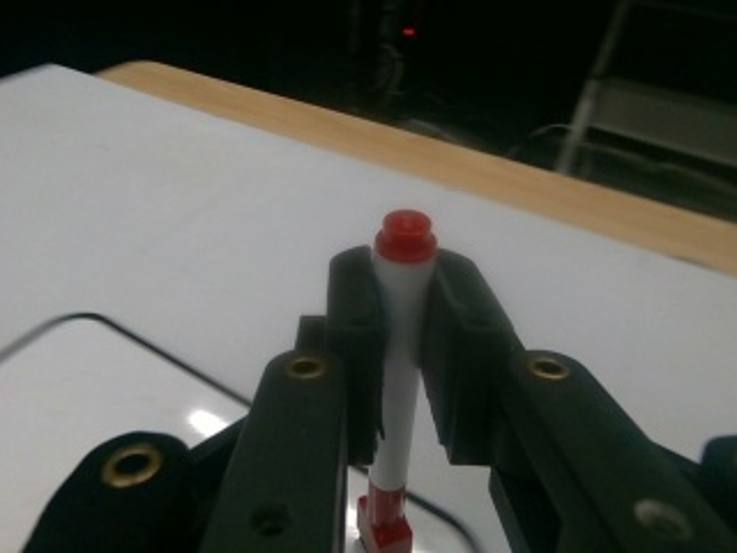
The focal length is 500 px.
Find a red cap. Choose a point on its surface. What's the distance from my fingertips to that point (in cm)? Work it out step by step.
Where the fingertips would meet: pixel (395, 305), depth ≈ 11.2 cm
Red cap: pixel (406, 245), depth ≈ 9.0 cm
Forward = object depth − fingertip depth = 9.0 − 11.2 = -2.2 cm
Right of the fingertips ≈ 0.0 cm
Down from the fingertips ≈ -1.2 cm
Straight-line distance = √(forward² + right² + down²) = √((-2.2)² + 0.0² + (-1.2)²) = 2.5 cm
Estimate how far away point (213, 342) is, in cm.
22.3
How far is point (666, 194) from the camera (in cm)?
148.0
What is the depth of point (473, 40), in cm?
158.3
